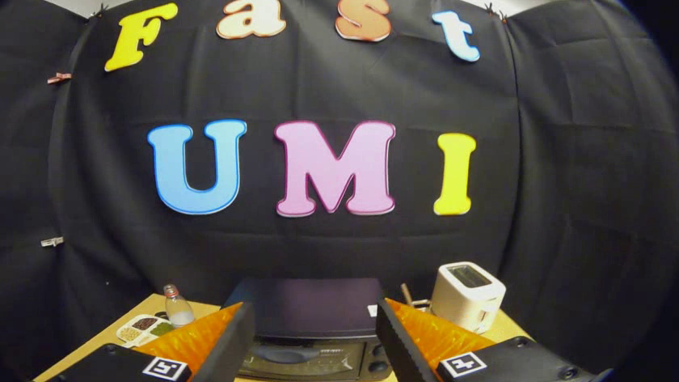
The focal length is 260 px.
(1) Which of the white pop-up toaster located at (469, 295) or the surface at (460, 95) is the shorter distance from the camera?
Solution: white pop-up toaster located at (469, 295)
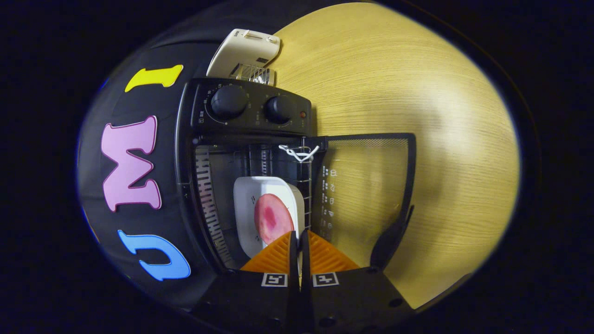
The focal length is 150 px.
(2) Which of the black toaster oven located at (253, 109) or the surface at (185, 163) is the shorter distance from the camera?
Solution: surface at (185, 163)
